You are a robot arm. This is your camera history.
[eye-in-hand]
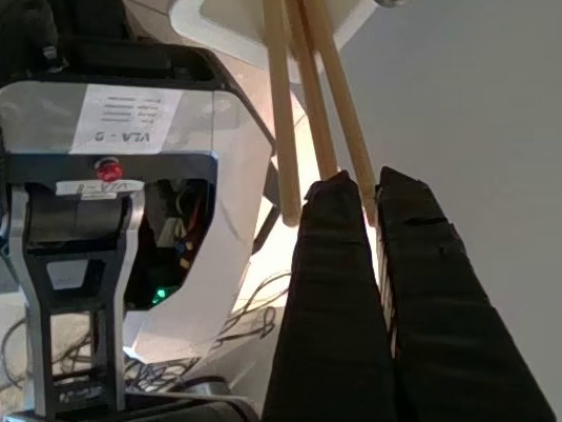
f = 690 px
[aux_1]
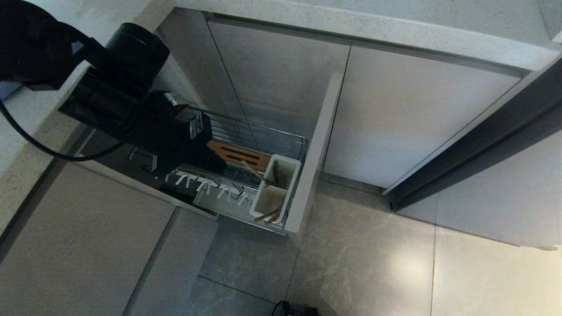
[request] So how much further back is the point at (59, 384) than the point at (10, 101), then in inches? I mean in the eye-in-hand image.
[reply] It's 10.3 in farther away.
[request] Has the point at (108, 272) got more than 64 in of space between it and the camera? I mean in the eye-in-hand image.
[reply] no
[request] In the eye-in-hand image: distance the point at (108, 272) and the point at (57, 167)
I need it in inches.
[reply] roughly 8.8 in
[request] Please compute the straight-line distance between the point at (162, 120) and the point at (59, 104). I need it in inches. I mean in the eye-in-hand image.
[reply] Approximately 4.6 in.
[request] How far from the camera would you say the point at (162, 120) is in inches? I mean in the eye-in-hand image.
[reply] That's 29.3 in.
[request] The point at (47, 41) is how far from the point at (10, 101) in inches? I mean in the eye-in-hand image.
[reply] ~2.7 in
